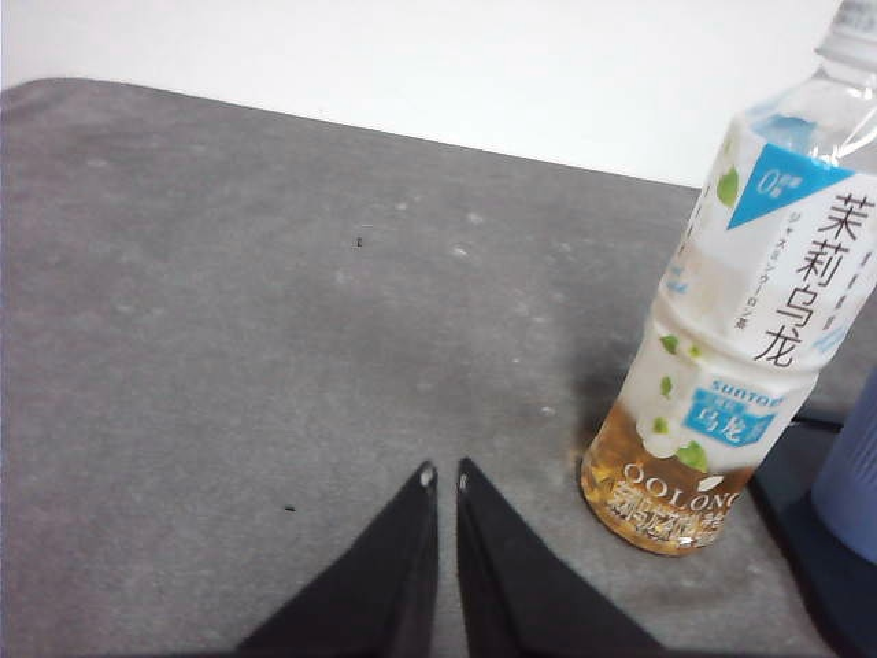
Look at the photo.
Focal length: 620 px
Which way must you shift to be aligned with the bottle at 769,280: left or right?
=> right
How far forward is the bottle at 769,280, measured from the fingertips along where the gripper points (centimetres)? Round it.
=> 9 cm
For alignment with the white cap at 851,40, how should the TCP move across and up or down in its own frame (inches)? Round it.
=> right: 5 in, up: 3 in
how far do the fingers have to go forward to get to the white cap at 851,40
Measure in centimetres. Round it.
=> 9 cm
